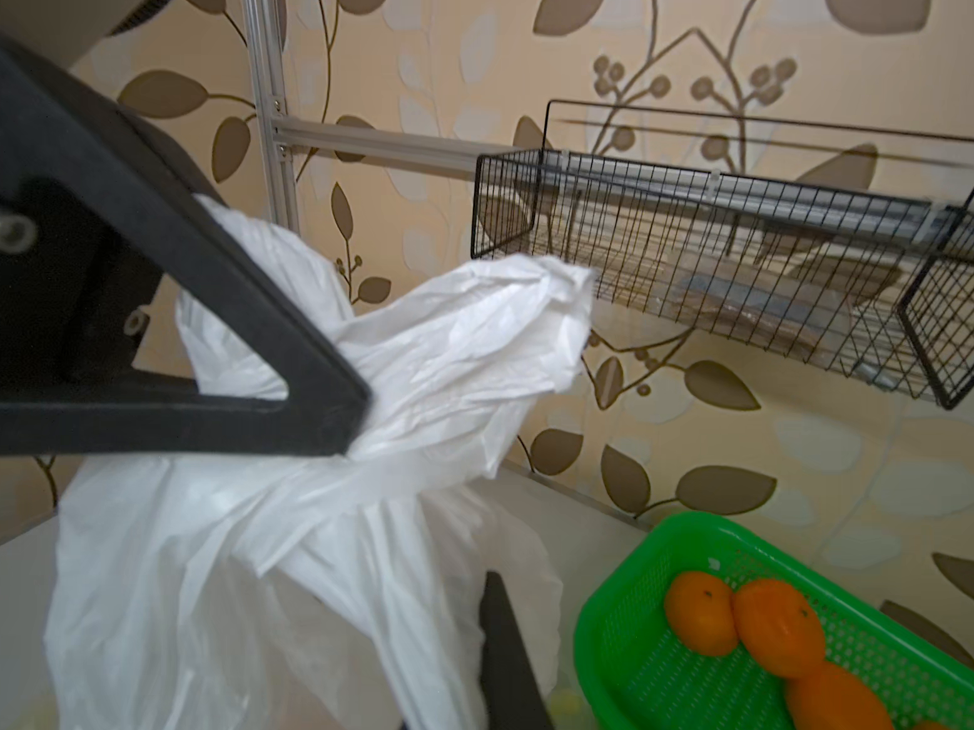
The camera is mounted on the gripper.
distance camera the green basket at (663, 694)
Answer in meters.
0.41 meters
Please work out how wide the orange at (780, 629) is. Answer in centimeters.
7 centimeters
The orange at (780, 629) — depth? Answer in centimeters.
38 centimeters
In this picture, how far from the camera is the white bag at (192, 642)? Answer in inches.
4 inches
